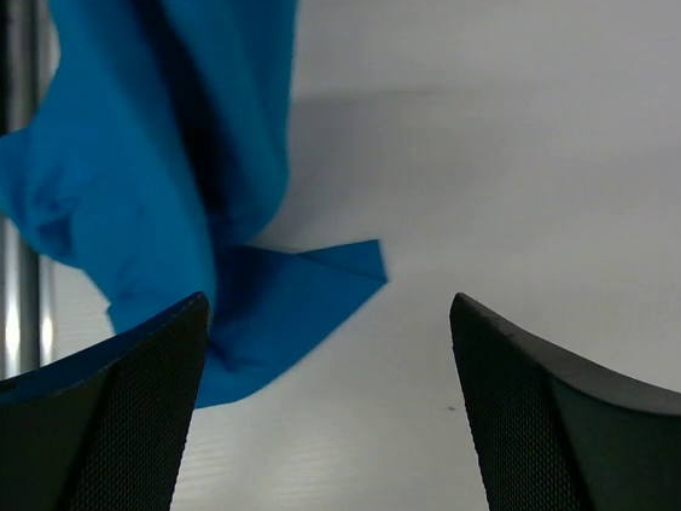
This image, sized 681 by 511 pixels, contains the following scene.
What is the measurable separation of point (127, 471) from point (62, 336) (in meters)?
0.343

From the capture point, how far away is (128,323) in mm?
342

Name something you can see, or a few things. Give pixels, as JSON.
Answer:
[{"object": "blue cloth", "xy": [149, 135]}]

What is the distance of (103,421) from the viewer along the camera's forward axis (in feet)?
0.259

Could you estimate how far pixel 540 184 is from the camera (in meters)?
0.396

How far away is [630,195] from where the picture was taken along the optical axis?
396 mm

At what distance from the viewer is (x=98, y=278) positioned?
1.148ft

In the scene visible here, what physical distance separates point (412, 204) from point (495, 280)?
0.092 m

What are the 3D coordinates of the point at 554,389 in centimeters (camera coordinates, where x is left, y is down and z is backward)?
(-3.6, 2.2, -7.9)

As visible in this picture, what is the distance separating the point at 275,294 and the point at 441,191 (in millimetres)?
160

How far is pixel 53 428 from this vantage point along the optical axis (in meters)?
0.065

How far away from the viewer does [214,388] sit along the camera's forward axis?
1.176 ft

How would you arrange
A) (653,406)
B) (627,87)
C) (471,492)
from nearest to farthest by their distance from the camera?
1. (653,406)
2. (471,492)
3. (627,87)

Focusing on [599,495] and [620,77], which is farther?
[620,77]

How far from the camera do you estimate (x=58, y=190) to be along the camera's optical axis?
14.20 inches

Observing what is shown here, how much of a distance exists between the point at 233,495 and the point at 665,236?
407 millimetres

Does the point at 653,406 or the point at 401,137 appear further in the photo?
the point at 401,137

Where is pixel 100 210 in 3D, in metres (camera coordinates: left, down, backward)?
(0.175, -0.033, -0.340)
